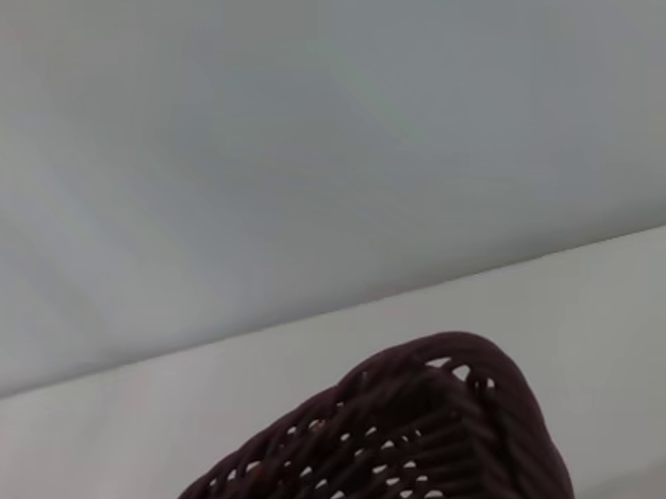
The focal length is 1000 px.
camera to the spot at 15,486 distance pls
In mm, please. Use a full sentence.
Seen from the camera, the spot at 15,486 lies at a depth of 640 mm.

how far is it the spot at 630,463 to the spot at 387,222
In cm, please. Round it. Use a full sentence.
A straight line from the spot at 630,463 to the spot at 387,222 would be 19 cm long.

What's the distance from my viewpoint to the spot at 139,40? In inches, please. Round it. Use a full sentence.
Along the camera's viewing axis, the spot at 139,40 is 18 in out.

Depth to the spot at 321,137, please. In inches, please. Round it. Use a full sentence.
The spot at 321,137 is at a depth of 19 in.

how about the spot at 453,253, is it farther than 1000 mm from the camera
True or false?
false

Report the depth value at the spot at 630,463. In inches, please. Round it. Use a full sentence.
The distance from the camera to the spot at 630,463 is 15 in.

